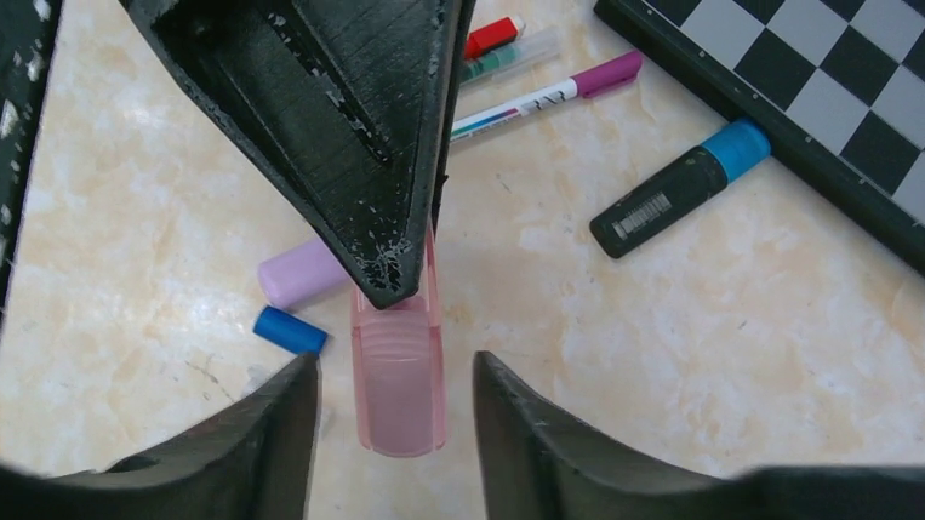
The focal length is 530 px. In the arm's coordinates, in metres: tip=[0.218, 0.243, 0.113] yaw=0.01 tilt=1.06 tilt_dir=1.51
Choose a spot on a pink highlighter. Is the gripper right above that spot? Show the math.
Pink highlighter: at (398, 344)
Going straight down, the gripper lands at: (397, 366)
Offset right in the picture ≈ -0.001 m
Offset up in the picture ≈ 0.005 m
Picture right, in the arm's axes = (cos(yaw), sin(yaw)) = (cos(0.01), sin(0.01)) = (1.000, 0.010)
Picture up, in the arm's axes = (-sin(yaw), cos(yaw)) = (-0.010, 1.000)
Move = offset right × picture right + offset up × picture up = -0.001 × (1.000, 0.010) + 0.005 × (-0.010, 1.000) = (-0.001, 0.005) m
New position = tip + move = (0.218, 0.243) + (-0.001, 0.005) = (0.217, 0.248) m
Length of the move = √((-0.001)² + 0.005²) = 0.005 m
Lined up (within 0.02 m)? 0.005 < 0.02, so yes
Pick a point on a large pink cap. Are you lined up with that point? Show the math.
Large pink cap: at (302, 273)
Going straight down, the gripper lands at: (397, 366)
Offset right in the picture ≈ -0.034 m
Offset up in the picture ≈ 0.045 m
Picture right, in the arm's axes = (cos(yaw), sin(yaw)) = (cos(0.01), sin(0.01)) = (1.000, 0.010)
Picture up, in the arm's axes = (-sin(yaw), cos(yaw)) = (-0.010, 1.000)
Move = offset right × picture right + offset up × picture up = -0.034 × (1.000, 0.010) + 0.045 × (-0.010, 1.000) = (-0.034, 0.045) m
New position = tip + move = (0.218, 0.243) + (-0.034, 0.045) = (0.184, 0.288) m
Length of the move = √((-0.034)² + 0.045²) = 0.056 m
Lined up (within 0.02 m)? 0.056 ≥ 0.02, so no
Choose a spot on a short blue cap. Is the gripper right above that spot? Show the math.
Short blue cap: at (737, 146)
Going straight down, the gripper lands at: (397, 366)
Offset right in the picture ≈ 0.187 m
Offset up in the picture ≈ 0.119 m
Picture right, in the arm's axes = (cos(yaw), sin(yaw)) = (cos(0.01), sin(0.01)) = (1.000, 0.010)
Picture up, in the arm's axes = (-sin(yaw), cos(yaw)) = (-0.010, 1.000)
Move = offset right × picture right + offset up × picture up = 0.187 × (1.000, 0.010) + 0.119 × (-0.010, 1.000) = (0.186, 0.121) m
New position = tip + move = (0.218, 0.243) + (0.186, 0.121) = (0.404, 0.364) m
Length of the move = √(0.186² + 0.121²) = 0.222 m
Lined up (within 0.02 m)? 0.222 ≥ 0.02, so no
